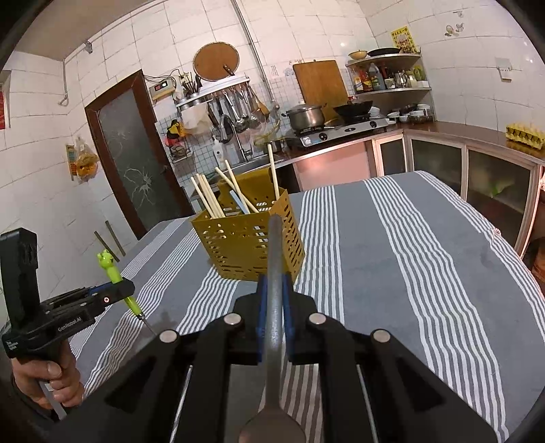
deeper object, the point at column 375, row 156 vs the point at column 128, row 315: The point at column 375, row 156
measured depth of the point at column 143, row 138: 1.40 meters
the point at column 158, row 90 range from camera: 1.22 meters
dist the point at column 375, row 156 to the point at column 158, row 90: 1.72 meters
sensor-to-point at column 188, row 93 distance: 1.29 meters
